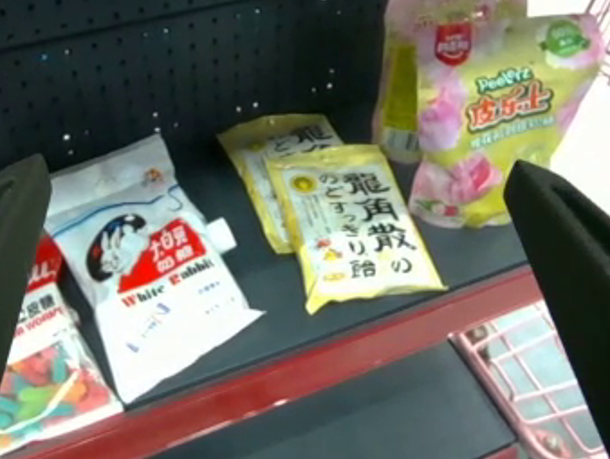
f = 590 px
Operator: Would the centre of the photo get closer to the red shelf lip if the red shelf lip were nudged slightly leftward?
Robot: no
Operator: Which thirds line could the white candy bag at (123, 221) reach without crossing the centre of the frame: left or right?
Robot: left
